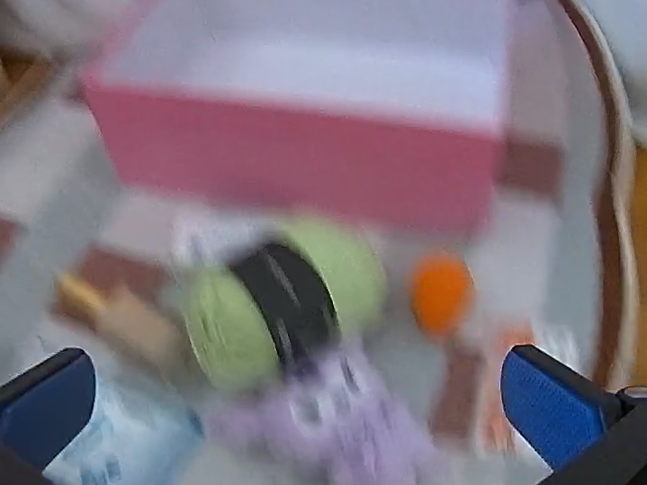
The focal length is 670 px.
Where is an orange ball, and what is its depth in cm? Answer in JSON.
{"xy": [442, 291], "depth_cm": 39.5}
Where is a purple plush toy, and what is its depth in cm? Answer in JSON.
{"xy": [350, 425], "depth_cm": 33.6}
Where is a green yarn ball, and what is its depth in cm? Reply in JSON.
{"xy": [283, 303], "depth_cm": 34.2}
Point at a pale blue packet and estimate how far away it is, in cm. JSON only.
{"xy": [121, 461], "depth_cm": 34.8}
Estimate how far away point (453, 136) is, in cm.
37.9
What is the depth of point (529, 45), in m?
0.533
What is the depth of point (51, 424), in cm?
10.4
